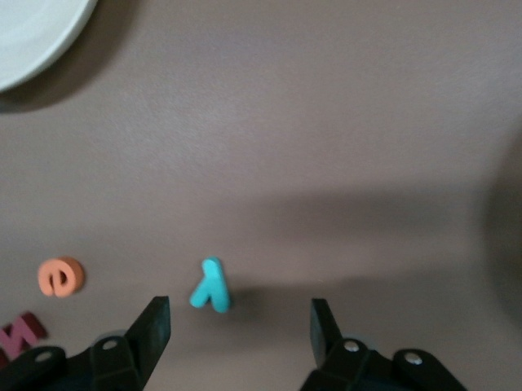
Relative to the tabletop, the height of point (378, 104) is 0 in.
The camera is 8 in above the tabletop.
